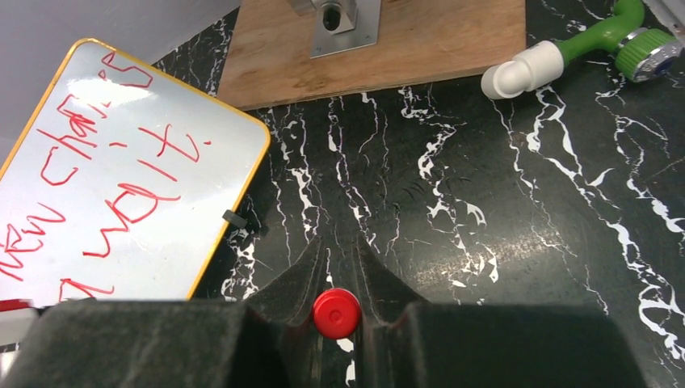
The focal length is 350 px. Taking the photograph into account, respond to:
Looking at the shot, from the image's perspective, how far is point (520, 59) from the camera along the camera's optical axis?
0.322 meters

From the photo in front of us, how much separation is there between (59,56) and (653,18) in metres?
0.904

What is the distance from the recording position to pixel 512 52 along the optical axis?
0.362 metres

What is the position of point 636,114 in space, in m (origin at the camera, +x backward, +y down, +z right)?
(-0.307, -0.074, 0.261)

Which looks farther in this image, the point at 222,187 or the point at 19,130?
the point at 19,130

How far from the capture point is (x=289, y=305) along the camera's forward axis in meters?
0.077

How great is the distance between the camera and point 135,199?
1.427ft

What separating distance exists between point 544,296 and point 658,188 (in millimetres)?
127

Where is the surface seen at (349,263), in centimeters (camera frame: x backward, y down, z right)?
(-38.3, 7.1, 0.7)

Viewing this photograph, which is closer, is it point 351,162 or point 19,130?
point 351,162

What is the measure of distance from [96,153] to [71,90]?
85 mm

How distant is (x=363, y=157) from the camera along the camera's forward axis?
0.417 m

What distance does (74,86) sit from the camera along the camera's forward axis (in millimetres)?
436

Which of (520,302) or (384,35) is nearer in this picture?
(520,302)

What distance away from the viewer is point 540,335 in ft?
0.105

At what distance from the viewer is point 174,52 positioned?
679 millimetres

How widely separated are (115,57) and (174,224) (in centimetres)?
22.5
